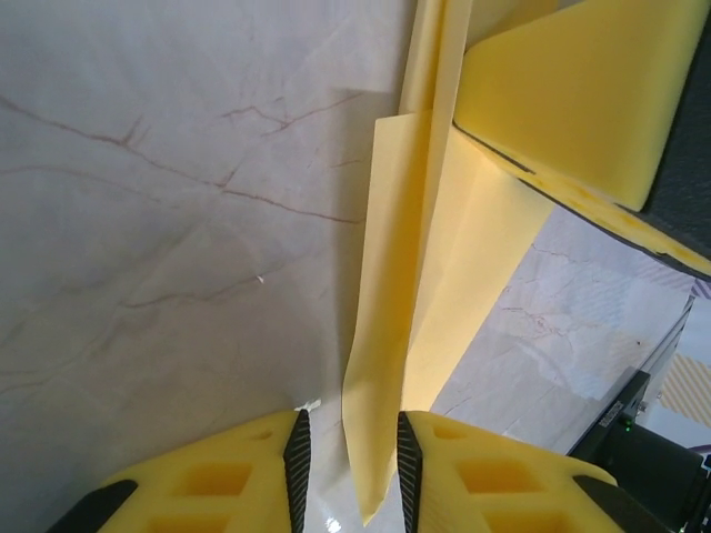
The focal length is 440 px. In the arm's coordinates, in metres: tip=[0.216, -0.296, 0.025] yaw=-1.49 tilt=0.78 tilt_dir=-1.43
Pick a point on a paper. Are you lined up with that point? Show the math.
Paper: pixel (389, 333)
Where the gripper would land if it went straight down: (323, 411)
Error right in the picture ≈ 0.017 m
Error up in the picture ≈ 0.016 m
Picture right, in the arm's axes = (cos(yaw), sin(yaw)) = (cos(-1.49), sin(-1.49)) = (0.081, -0.997)
Picture up, in the arm's axes = (-sin(yaw), cos(yaw)) = (0.997, 0.081)
Move = error right × picture right + error up × picture up = 0.017 × (0.081, -0.997) + 0.016 × (0.997, 0.081) = (0.017, -0.016) m
Target = tip + move = (0.216, -0.296) + (0.017, -0.016) = (0.233, -0.312) m
Length of the move = √(0.017² + (-0.016)²) = 0.023 m
Lined up (within 0.02 m)? 0.023 ≥ 0.02, so no
